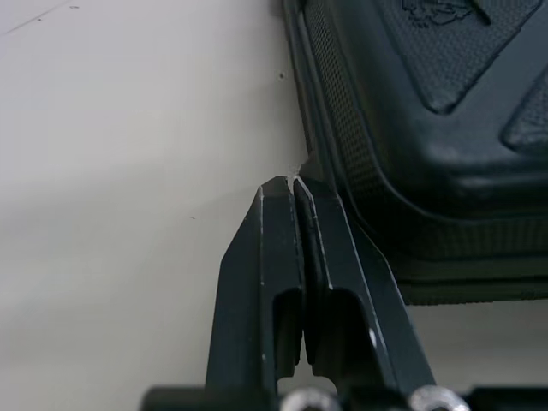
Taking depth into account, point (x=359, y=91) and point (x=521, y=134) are 1.3 in apart.
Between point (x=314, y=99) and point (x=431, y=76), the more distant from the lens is point (x=314, y=99).
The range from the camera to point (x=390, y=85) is 2.8 in.
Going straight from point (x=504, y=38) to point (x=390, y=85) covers 1.1 in.
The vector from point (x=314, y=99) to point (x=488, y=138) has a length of 2.4 in.
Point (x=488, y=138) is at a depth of 2.4 in.
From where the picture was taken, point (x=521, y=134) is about 2.4 in away.
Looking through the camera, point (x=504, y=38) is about 2.9 in away.
